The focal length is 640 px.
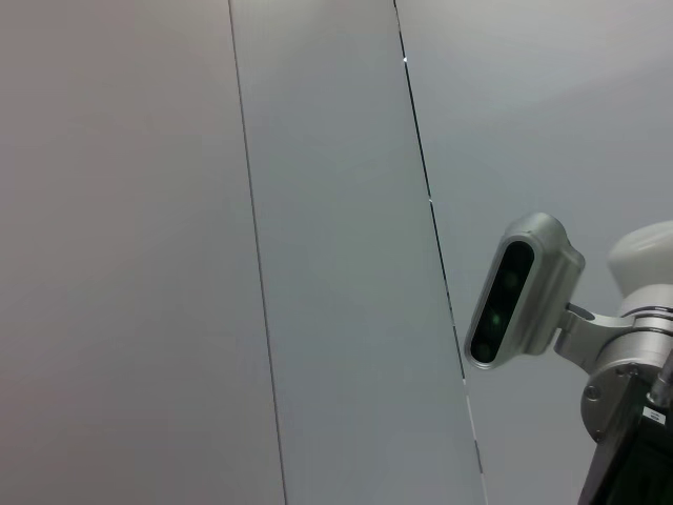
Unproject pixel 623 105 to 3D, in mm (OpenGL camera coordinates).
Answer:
(375, 192, -828)

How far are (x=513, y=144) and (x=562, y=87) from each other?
3.78 inches

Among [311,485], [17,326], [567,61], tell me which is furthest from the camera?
[567,61]

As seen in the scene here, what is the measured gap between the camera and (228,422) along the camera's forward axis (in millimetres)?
552

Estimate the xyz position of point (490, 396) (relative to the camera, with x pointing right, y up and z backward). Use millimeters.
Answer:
(233, -204, -932)

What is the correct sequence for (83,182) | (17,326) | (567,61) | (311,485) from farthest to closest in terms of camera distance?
(567,61) → (311,485) → (83,182) → (17,326)

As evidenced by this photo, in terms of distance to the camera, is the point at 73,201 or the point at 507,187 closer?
the point at 73,201

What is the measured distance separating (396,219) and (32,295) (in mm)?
543

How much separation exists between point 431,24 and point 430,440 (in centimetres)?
62.2

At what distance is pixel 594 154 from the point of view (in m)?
0.849

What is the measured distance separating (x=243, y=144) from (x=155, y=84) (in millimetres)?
111

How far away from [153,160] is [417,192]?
498 mm

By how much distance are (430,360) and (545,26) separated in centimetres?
48.4

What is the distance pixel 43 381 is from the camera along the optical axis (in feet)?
1.411

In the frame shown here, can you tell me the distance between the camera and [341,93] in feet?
2.779

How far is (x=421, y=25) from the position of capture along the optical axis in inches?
39.93

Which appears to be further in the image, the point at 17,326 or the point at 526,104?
the point at 526,104

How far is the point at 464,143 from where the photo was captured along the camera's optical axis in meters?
0.958

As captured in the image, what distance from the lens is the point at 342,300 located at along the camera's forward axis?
73.5cm

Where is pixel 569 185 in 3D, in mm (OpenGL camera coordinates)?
(322, 94, -867)

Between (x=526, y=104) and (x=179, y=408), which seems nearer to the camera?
(x=179, y=408)

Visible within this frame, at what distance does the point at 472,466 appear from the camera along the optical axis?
0.894 metres

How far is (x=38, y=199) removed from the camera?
0.460 metres
